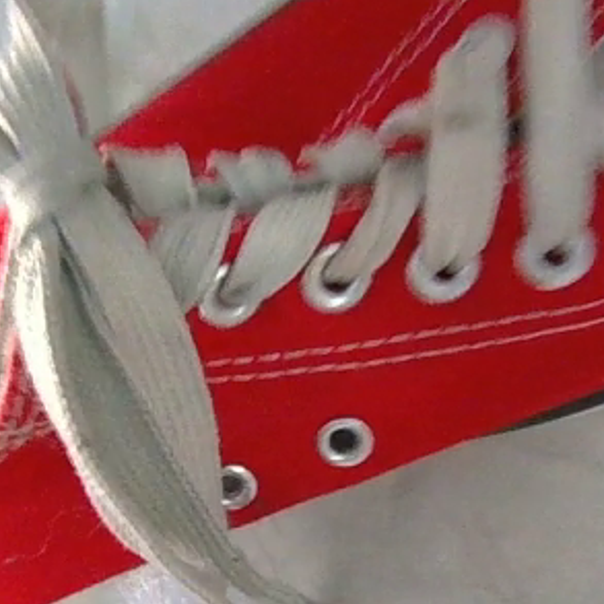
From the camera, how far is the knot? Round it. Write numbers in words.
nine centimetres

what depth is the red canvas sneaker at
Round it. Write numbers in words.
eleven centimetres

